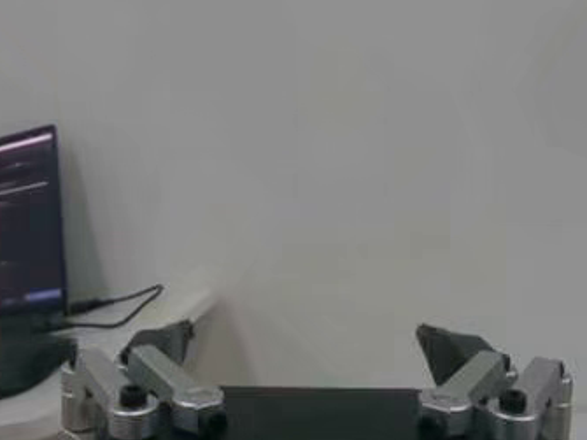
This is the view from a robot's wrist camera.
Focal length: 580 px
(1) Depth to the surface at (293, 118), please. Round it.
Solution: It's about 71cm away.
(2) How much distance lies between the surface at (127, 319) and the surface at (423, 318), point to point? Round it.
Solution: I get 35cm.
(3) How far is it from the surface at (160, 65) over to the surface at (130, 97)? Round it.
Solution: It's about 6cm.
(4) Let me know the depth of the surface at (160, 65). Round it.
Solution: Estimated at 75cm.
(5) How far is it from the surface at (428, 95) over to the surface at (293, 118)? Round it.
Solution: Best guess: 16cm.
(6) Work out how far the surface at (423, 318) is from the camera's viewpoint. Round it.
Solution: Around 70cm.
